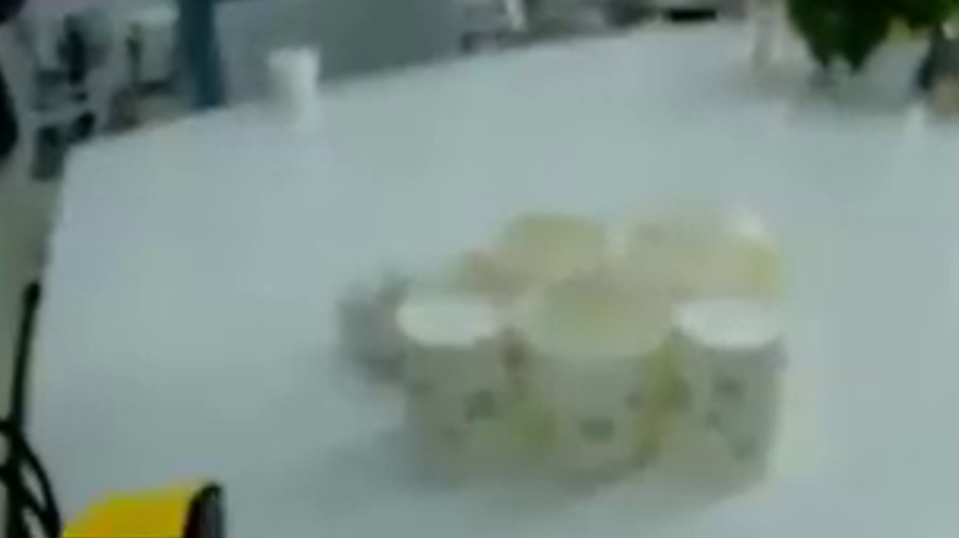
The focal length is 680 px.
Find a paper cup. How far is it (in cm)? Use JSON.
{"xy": [593, 333], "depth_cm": 30.0}
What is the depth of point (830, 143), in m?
0.777
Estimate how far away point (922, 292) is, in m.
0.467
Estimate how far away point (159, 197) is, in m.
0.654
